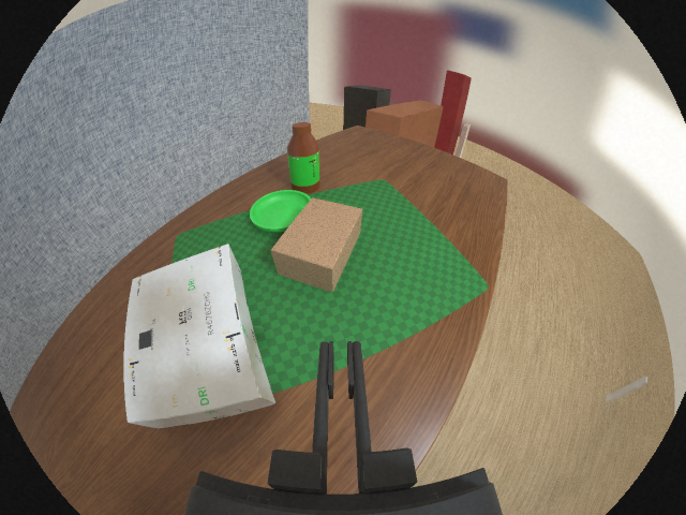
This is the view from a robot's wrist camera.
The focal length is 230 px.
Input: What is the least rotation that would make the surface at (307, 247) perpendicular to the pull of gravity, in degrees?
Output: 0
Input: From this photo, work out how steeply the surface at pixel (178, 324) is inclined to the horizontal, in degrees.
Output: 0
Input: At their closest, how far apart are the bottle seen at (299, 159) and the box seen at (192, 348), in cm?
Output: 17.9
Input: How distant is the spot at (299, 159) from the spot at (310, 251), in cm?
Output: 18.2
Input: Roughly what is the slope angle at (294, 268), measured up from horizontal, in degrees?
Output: 90
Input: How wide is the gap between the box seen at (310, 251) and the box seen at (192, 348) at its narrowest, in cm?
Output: 4.4
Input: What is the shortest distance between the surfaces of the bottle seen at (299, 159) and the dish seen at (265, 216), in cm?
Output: 1.6
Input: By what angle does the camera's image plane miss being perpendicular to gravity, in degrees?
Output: 41
